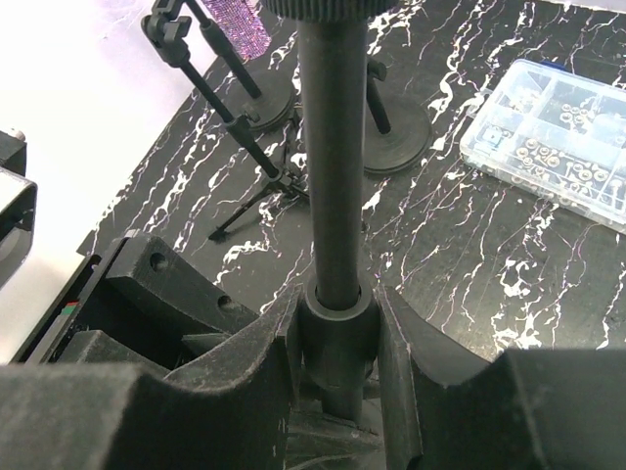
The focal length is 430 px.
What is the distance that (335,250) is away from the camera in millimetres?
98

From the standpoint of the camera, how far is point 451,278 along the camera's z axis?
45.1cm

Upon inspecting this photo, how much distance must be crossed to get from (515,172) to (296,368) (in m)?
0.410

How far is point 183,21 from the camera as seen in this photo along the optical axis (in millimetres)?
336

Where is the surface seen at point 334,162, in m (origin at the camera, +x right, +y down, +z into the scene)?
(0.004, -0.014, 0.081)

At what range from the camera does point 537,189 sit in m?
0.443

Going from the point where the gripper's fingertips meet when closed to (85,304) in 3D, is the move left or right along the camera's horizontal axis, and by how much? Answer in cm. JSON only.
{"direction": "left", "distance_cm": 8.6}

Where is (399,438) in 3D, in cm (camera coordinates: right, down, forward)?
(1.6, 3.8, 7.8)

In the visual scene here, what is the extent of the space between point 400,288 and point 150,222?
0.381m

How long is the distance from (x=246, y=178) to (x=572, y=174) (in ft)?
1.331

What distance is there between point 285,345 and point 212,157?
58.1cm

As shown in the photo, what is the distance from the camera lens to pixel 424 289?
1.499 ft

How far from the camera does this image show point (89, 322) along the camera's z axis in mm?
148

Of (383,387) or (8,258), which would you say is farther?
(8,258)

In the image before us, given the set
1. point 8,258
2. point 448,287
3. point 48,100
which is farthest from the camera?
point 48,100

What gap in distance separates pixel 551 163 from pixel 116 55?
2.017 feet

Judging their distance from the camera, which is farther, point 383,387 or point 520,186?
point 520,186

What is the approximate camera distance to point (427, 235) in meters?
0.479

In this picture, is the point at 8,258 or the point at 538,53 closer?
the point at 8,258

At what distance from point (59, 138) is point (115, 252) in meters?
0.570

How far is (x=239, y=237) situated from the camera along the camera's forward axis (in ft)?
1.870

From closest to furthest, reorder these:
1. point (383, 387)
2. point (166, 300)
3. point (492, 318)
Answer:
point (383, 387) < point (166, 300) < point (492, 318)

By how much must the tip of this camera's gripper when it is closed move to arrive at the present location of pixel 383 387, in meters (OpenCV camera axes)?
(0.008, 0.019, -0.041)

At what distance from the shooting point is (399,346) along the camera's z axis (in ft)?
0.286

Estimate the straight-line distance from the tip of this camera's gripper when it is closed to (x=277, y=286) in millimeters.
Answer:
380

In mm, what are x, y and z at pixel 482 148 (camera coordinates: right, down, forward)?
(187, -95, 452)

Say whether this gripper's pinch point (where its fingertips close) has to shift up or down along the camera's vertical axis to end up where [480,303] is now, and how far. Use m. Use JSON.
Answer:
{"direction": "down", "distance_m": 0.051}
